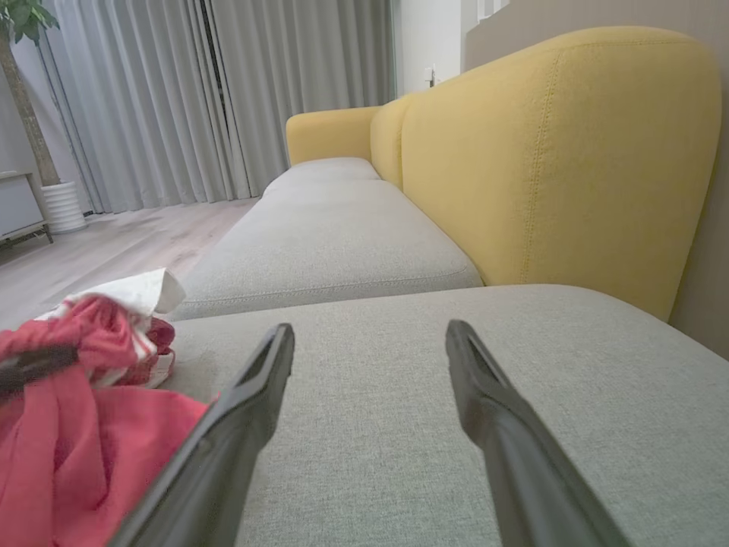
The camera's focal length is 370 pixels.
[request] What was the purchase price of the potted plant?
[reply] Cannot be determined from the photo.
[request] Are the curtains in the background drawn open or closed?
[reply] Drawn closed.
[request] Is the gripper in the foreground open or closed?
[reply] Open.
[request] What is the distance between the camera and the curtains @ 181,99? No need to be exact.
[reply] 133 in.
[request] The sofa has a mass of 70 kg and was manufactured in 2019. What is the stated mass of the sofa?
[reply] 70 kg.
